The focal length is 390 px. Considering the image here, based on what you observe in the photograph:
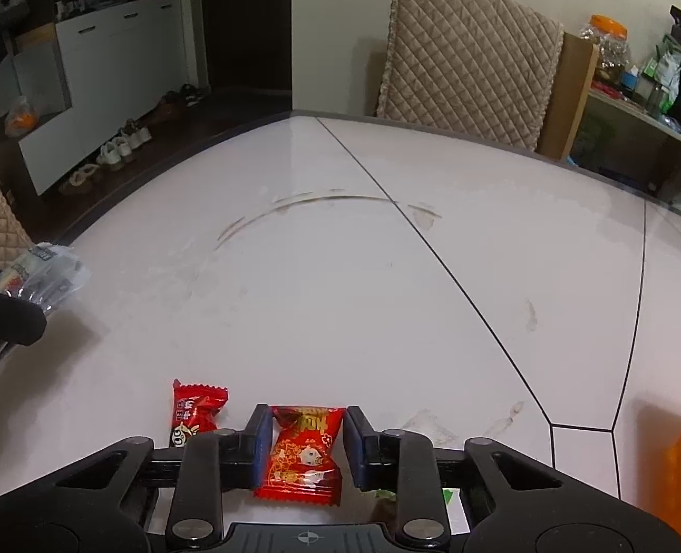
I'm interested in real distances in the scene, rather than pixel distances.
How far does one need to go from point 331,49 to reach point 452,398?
1216mm

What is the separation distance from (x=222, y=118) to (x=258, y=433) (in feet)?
8.40

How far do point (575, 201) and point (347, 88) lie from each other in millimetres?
1028

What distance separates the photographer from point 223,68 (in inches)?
102.29

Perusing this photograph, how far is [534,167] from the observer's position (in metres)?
0.38

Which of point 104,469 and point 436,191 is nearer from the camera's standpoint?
point 104,469

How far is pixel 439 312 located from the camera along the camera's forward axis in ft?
0.70

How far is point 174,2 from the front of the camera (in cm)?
208.1

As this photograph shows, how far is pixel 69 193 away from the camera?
163.3 cm

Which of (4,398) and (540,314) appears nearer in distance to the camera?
(4,398)

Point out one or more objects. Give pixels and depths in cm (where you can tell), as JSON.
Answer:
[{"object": "green packet", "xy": [382, 499]}, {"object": "red candy packet", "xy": [302, 452], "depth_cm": 12.4}]

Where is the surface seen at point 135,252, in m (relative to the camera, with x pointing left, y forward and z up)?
(0.133, 0.234, 0.019)

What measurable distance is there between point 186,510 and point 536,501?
0.210 feet

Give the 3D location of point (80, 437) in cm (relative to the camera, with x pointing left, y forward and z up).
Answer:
(11.7, 13.9, -7.1)

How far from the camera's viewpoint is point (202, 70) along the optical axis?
2.59 metres

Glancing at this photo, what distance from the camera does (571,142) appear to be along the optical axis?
2.510 feet

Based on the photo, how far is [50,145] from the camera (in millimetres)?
1496
